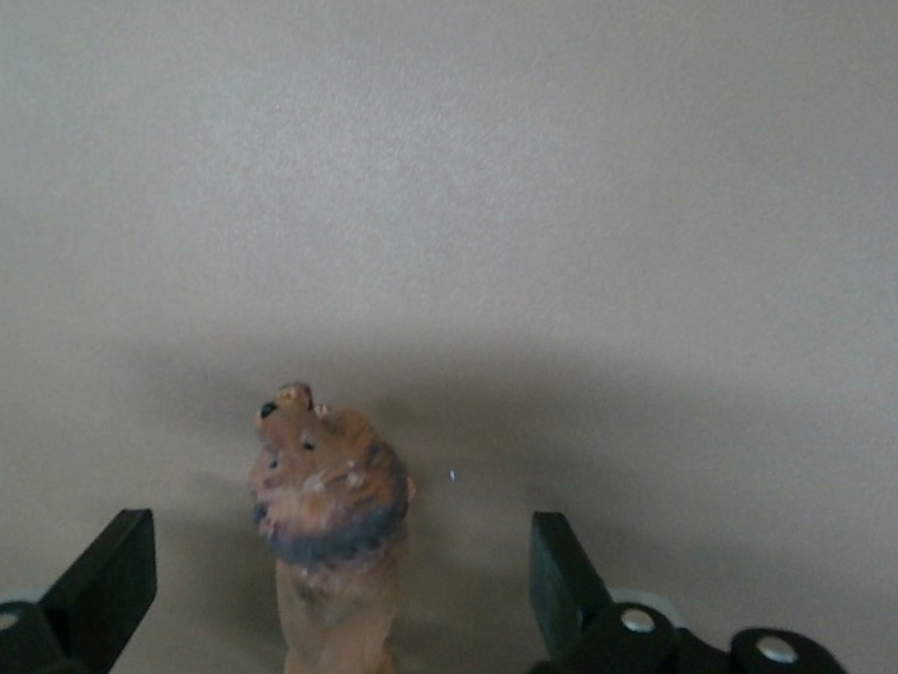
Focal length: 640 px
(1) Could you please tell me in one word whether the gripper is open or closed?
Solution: Open
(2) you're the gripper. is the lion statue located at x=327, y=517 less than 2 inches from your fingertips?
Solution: Yes
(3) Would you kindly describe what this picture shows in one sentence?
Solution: An orange-brown animal figurine with a dark band around its mane lies on a plain greyish-beige surface between two black gripper fingers.
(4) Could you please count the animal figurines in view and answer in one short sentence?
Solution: There is one animal figurine.
